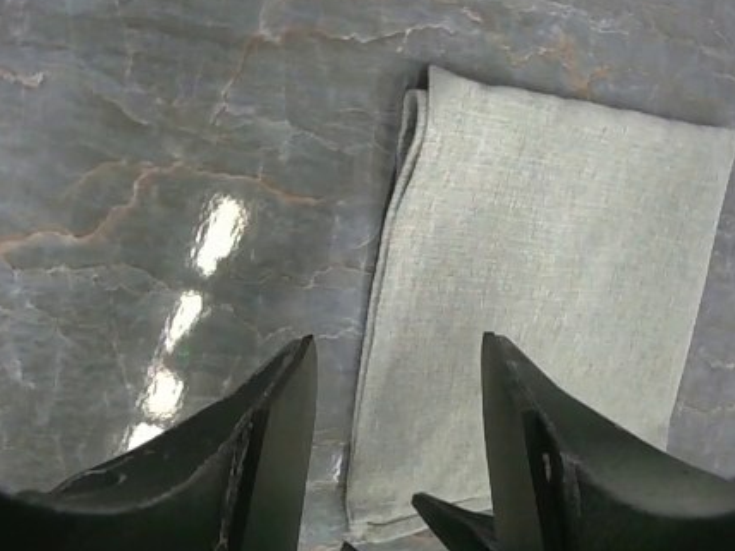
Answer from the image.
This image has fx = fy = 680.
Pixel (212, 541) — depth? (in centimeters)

7.1

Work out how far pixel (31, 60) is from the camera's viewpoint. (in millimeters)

249

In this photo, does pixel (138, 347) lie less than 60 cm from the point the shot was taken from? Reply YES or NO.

YES

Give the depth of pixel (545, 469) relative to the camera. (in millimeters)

85

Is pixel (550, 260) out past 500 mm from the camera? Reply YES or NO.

NO

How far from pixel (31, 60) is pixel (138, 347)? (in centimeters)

12.1

